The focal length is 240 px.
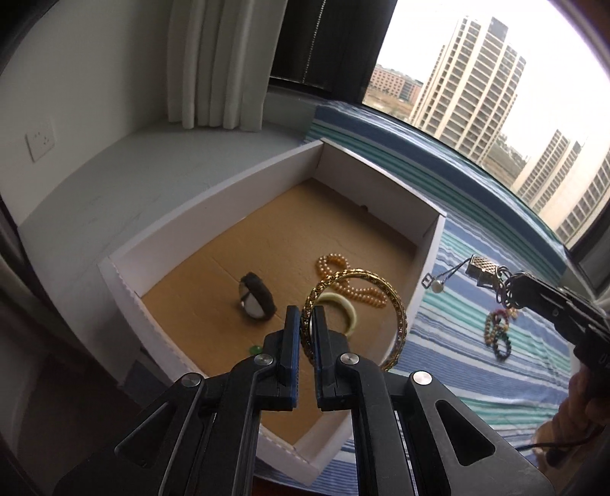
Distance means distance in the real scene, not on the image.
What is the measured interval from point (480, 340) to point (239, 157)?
0.65 metres

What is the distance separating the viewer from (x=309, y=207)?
0.44 metres

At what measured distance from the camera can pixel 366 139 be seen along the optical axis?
0.58 metres

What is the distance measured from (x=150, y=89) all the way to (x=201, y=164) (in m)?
0.40

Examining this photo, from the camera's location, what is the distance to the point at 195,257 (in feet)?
1.06

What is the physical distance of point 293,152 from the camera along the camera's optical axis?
0.39 meters

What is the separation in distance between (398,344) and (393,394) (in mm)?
58

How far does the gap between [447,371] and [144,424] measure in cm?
38.6

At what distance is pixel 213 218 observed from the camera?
321mm

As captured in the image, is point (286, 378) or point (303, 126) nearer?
point (286, 378)

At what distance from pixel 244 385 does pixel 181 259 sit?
0.955 feet

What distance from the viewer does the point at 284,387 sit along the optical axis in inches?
2.73

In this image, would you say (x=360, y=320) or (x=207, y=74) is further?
(x=207, y=74)

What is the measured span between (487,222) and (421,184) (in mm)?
260

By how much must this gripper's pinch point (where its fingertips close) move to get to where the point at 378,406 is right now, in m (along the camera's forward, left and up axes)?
(-0.076, -0.022, -0.010)

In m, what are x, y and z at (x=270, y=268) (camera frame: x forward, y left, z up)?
(0.343, 0.048, -0.024)

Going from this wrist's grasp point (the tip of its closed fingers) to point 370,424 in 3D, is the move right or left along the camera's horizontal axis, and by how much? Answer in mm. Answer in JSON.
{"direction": "right", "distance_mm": 18}

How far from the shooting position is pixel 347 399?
67 millimetres

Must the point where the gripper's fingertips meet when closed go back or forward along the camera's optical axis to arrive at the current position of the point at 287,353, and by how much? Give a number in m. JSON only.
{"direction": "back", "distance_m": 0.048}

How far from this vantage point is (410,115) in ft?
2.02

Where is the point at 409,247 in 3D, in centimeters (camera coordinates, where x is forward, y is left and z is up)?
(43.8, -21.3, 0.8)

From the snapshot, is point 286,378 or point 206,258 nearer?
point 286,378

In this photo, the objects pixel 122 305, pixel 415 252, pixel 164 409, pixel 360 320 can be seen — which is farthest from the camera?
pixel 415 252

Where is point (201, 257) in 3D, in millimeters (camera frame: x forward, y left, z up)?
(326, 151, -9)

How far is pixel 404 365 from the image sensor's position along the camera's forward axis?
28.0 centimetres

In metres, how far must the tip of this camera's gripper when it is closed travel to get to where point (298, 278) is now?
0.21

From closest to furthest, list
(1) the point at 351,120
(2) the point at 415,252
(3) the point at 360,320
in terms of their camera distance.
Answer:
(3) the point at 360,320
(2) the point at 415,252
(1) the point at 351,120
